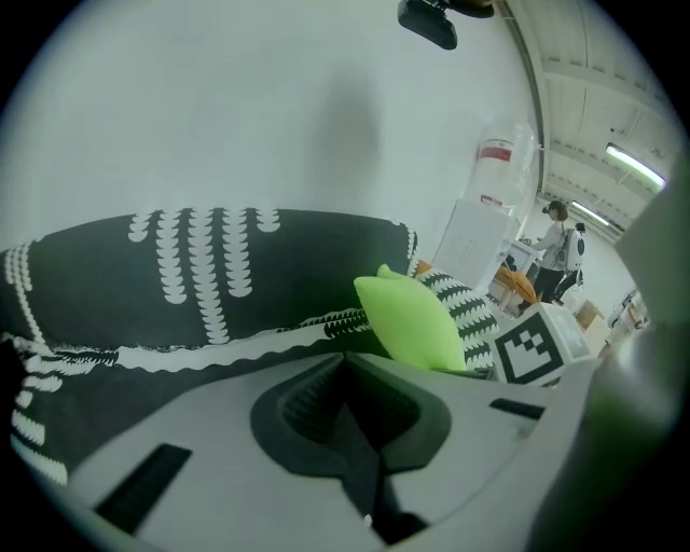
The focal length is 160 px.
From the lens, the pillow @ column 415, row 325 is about 281 mm away.
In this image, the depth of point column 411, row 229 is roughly 568 mm.
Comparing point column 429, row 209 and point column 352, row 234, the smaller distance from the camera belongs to point column 352, row 234.
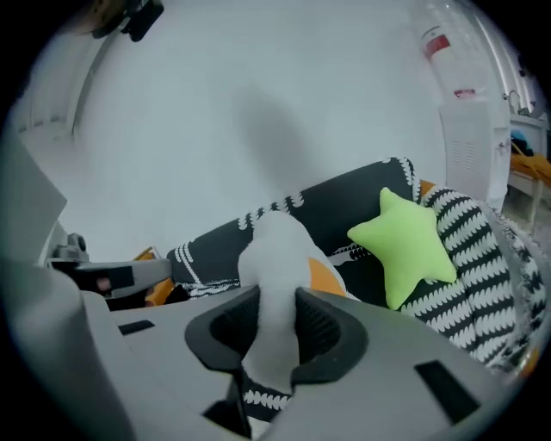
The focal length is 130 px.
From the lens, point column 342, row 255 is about 508 mm away.
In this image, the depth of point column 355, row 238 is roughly 369 mm.
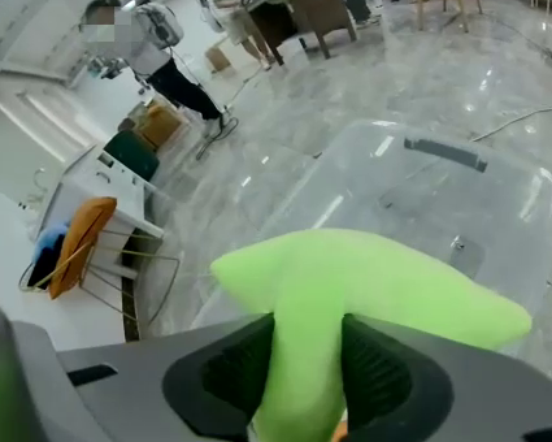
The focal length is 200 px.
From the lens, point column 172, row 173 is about 2093 mm away.
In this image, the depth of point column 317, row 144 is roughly 955 mm.
